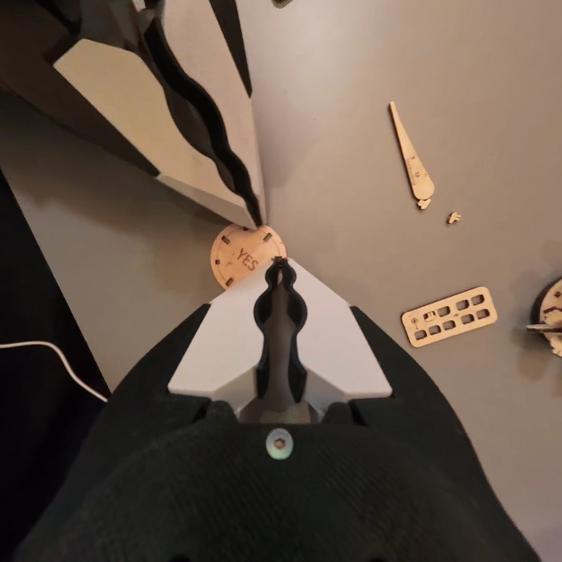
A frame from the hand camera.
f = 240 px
The photo places the point at (328, 546) at a depth of 3.8 centimeters.
Between the point at (349, 379) and the point at (137, 320), the one lying at greater depth is the point at (137, 320).
The point at (108, 114) has a depth from the camera of 8.4 centimeters.
The distance from the camera to the point at (491, 47) comes out to 13.1 centimeters.
The distance from the camera to the point at (101, 543) comes out to 3.8 centimeters.
